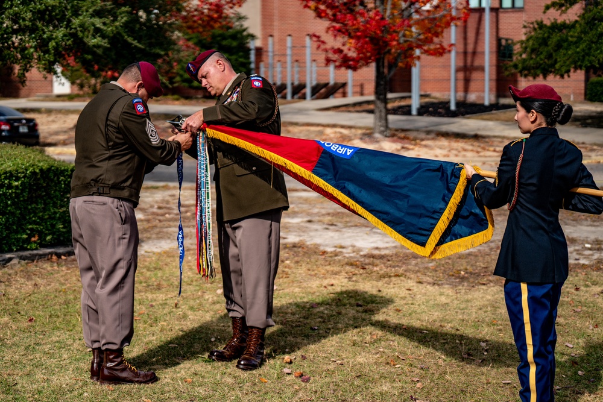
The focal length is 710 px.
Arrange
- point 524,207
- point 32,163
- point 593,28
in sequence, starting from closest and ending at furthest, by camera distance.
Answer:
point 524,207 < point 32,163 < point 593,28

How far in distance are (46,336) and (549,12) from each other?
101ft

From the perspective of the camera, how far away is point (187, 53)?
22469 mm

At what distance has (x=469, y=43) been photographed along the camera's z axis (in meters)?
31.7

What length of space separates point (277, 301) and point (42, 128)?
19886 millimetres

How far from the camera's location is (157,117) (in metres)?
24.9

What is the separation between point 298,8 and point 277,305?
3050cm

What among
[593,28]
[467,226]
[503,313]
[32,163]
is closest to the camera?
[467,226]

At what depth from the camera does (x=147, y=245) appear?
9.28 m

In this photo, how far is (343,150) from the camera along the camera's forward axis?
16.9 ft

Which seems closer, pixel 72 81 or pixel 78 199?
pixel 78 199

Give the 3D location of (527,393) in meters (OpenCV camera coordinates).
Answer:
(1.28, 1.10, 4.06)

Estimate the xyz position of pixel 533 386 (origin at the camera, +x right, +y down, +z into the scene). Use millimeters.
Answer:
(1308, 1045, 4023)

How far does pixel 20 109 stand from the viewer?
1129 inches

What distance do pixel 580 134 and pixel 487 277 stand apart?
15.2 metres

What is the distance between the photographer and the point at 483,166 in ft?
54.3

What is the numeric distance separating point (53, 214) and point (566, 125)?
1862 centimetres

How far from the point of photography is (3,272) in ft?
25.2

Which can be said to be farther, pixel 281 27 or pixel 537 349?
pixel 281 27

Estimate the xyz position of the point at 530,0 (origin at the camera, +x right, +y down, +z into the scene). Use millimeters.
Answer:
(10441, -9110, 32531)

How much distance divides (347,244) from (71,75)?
2593cm

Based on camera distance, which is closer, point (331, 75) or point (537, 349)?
point (537, 349)

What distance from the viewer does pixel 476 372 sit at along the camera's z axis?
16.9ft
